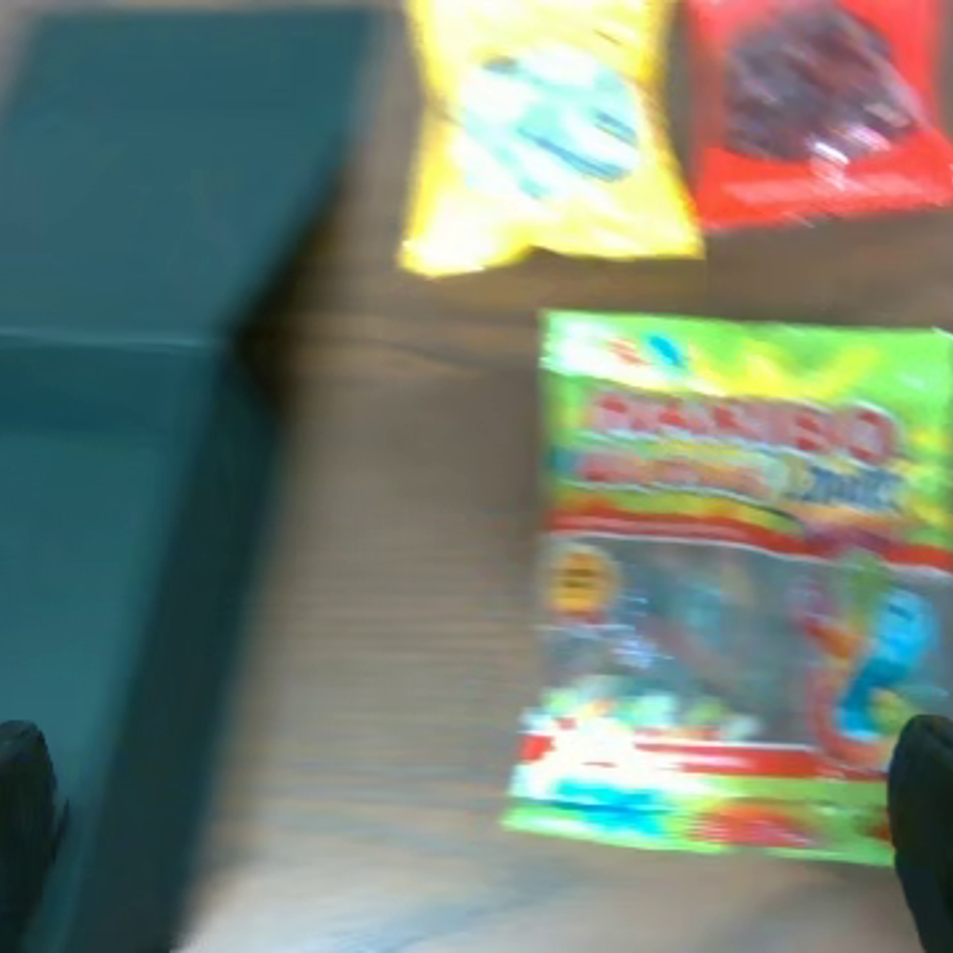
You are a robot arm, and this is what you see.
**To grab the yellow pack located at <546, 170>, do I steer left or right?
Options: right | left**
right

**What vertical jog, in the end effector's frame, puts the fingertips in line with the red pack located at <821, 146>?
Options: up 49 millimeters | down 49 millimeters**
up 49 millimeters

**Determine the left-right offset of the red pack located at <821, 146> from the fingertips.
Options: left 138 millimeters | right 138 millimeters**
right 138 millimeters

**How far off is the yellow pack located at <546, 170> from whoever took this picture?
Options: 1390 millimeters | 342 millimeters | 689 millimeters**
342 millimeters

